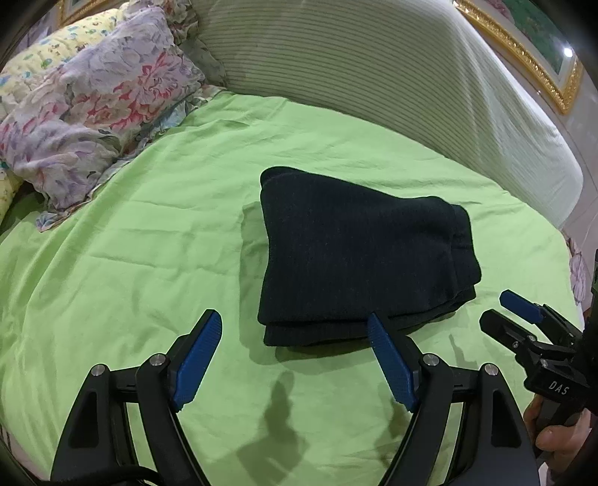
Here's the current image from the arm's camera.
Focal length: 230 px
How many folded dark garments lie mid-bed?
There is one folded dark garment.
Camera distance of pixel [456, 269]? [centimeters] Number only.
19.6
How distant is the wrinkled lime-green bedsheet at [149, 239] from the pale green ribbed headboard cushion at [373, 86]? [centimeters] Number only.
44.3
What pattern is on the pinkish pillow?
It has a floral pattern.
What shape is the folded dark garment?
Roughly rectangular
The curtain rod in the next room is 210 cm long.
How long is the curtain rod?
The curtain rod is 210 cm long.
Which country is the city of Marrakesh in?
Morocco
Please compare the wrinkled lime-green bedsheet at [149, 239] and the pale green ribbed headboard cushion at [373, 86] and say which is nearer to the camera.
wrinkled lime-green bedsheet
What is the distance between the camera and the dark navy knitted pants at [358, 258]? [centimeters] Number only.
18.3
